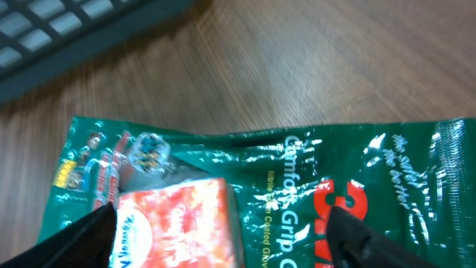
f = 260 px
[request] sideways move needed to align with the mint-green packet near (394,171) (m)?
[reply] 0.106 m to the right.
[request] How far ahead of your fingertips is the mint-green packet near (394,171), counting only the way the gripper faces (m)?
[reply] 0.060 m.
